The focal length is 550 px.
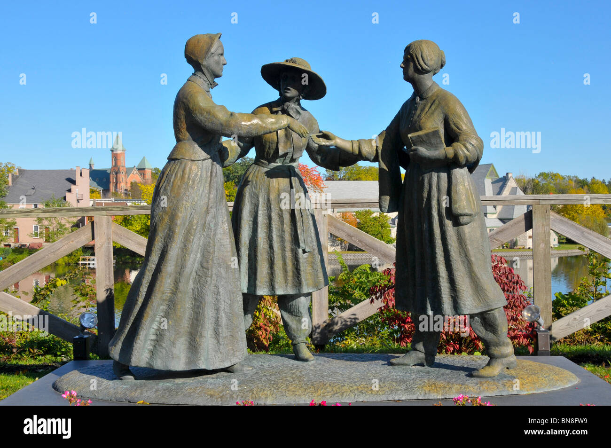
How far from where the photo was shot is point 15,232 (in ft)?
135

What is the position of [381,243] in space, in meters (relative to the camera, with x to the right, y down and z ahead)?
(0.83, 0.21, 6.05)

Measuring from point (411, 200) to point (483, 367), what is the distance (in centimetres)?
127

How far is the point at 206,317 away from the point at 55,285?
155 inches

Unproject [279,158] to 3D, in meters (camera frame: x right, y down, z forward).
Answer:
(-0.20, -0.50, 4.22)

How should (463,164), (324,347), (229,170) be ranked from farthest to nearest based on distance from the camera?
(229,170)
(324,347)
(463,164)

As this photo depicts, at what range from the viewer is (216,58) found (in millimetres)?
3854

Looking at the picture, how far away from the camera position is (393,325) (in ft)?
18.8

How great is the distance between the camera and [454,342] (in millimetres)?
5691

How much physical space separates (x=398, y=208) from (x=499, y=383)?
4.61 ft

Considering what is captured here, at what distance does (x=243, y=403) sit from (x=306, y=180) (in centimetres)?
1682

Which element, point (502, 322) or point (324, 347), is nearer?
point (502, 322)

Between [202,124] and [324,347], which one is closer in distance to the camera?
[202,124]

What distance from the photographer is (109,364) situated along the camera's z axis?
14.3 feet

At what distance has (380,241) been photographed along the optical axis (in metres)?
6.04

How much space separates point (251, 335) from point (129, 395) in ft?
8.22

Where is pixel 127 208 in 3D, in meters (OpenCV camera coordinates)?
(-1.92, -0.17, 5.94)

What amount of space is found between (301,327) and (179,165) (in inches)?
62.5

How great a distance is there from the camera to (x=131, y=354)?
145 inches

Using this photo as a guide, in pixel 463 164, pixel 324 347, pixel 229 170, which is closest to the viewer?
pixel 463 164

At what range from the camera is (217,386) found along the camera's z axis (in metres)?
3.69

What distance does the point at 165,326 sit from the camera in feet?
12.1
